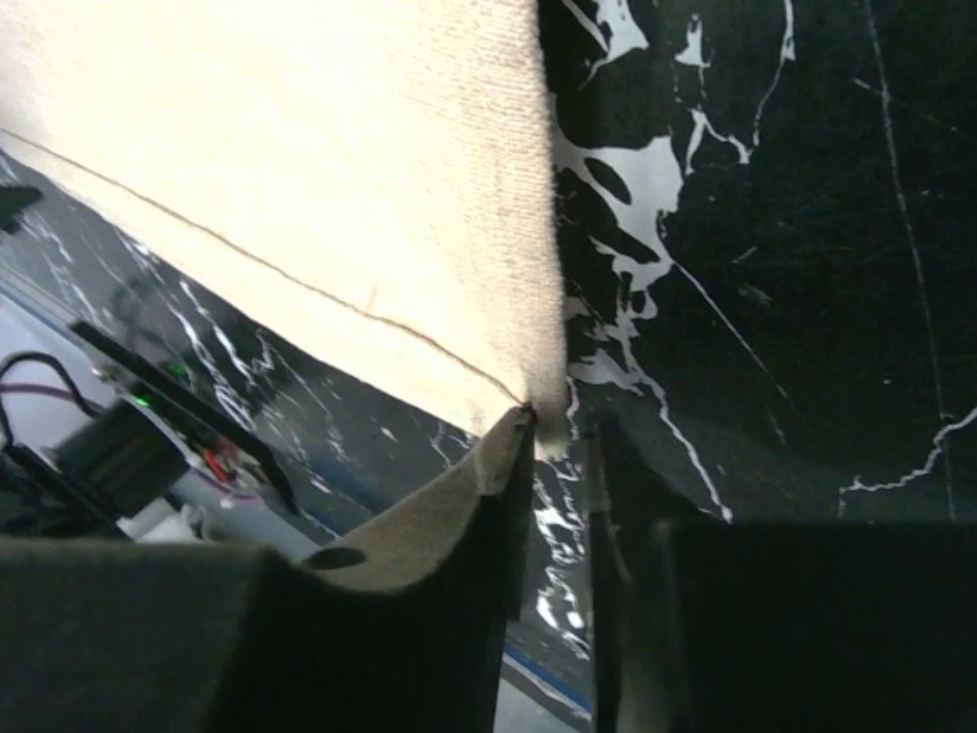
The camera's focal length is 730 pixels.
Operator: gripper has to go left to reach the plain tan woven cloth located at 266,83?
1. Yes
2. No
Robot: 1
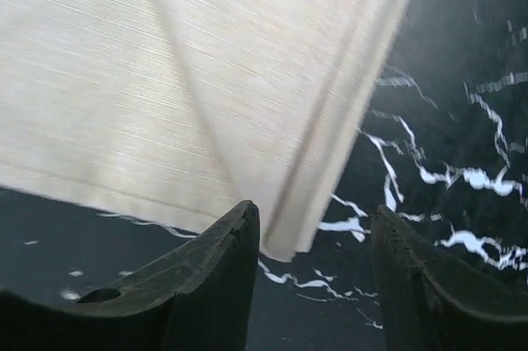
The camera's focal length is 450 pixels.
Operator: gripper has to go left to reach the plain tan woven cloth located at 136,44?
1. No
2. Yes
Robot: 2
